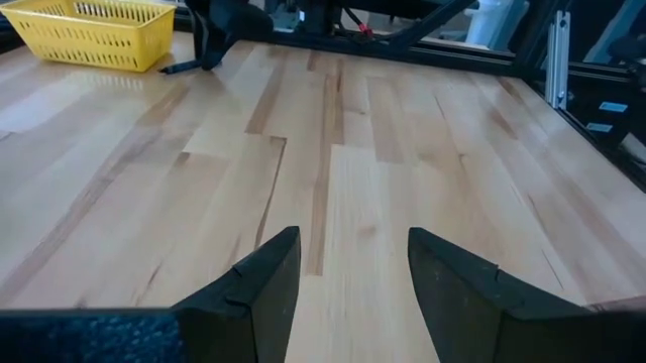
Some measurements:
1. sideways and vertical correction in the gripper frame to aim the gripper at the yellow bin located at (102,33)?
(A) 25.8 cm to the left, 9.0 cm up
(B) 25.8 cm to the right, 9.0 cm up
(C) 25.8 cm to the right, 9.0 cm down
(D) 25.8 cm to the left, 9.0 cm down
A
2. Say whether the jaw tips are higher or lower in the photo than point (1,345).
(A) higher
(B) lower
A
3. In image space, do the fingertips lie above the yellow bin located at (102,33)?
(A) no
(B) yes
A
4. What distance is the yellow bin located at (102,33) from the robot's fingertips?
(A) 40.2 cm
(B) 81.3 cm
A
